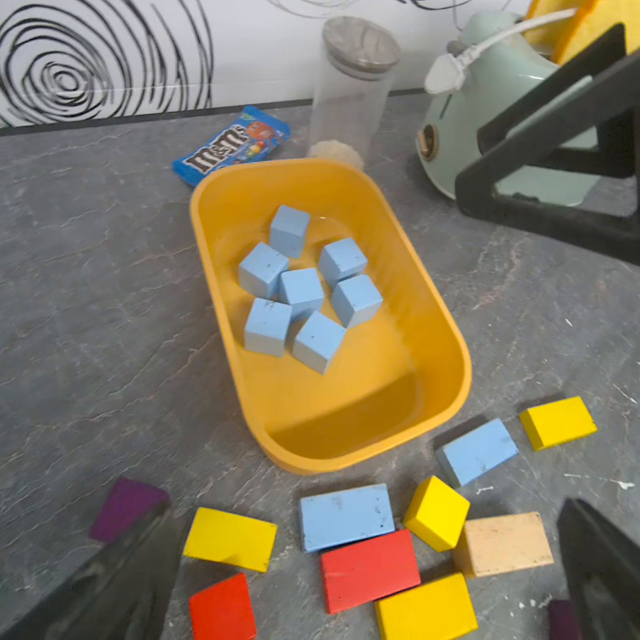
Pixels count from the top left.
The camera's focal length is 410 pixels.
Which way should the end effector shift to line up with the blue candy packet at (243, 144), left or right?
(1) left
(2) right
1
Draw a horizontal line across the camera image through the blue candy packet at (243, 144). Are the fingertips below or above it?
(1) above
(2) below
2
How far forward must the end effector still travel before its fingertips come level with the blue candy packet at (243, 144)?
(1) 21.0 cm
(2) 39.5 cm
2
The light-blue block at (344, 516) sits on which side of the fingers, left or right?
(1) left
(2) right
1
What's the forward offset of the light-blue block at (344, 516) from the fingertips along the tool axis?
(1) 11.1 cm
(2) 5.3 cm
1
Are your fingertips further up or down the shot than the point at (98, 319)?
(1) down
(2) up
1
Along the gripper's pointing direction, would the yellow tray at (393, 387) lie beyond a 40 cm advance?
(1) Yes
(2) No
2
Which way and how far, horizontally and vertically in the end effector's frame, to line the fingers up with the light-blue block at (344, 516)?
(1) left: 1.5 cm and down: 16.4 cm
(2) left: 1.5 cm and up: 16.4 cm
1
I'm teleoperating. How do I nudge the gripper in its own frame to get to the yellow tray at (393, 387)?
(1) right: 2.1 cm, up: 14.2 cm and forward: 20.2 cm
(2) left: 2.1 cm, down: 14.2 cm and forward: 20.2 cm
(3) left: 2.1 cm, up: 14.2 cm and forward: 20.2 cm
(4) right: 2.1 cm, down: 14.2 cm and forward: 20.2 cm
4
